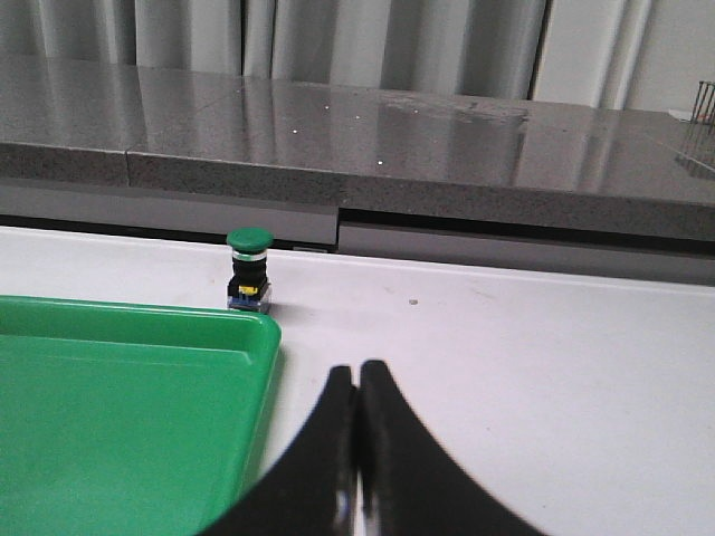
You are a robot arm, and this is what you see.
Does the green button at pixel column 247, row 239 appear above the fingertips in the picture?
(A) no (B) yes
B
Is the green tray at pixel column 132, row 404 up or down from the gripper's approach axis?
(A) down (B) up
A
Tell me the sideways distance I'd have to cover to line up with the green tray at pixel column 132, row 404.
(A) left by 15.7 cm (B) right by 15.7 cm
A
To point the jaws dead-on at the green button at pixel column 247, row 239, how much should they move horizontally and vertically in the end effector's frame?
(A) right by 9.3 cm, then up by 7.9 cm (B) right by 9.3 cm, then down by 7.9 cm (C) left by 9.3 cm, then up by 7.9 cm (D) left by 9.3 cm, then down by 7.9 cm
D
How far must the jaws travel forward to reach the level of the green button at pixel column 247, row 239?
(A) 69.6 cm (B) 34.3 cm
B
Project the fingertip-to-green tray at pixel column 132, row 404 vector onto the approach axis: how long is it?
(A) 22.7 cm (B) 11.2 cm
A
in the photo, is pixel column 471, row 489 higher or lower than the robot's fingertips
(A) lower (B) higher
A
